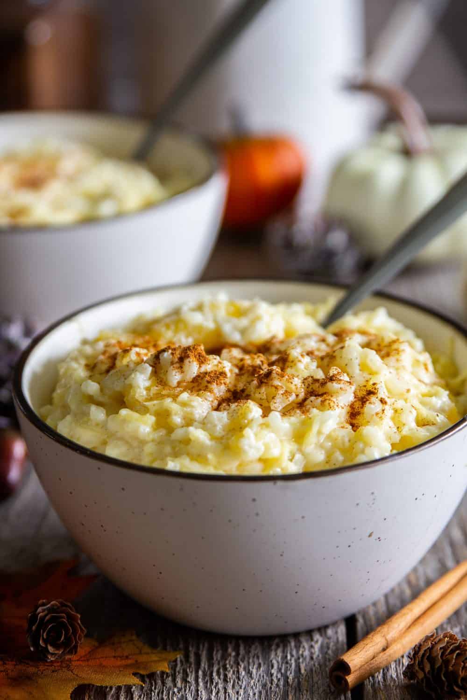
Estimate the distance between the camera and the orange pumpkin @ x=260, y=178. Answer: 766 mm.
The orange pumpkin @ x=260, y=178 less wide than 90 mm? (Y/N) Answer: Y.
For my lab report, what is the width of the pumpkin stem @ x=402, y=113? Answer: 14 mm.
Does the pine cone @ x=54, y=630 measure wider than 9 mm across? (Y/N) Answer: Y.
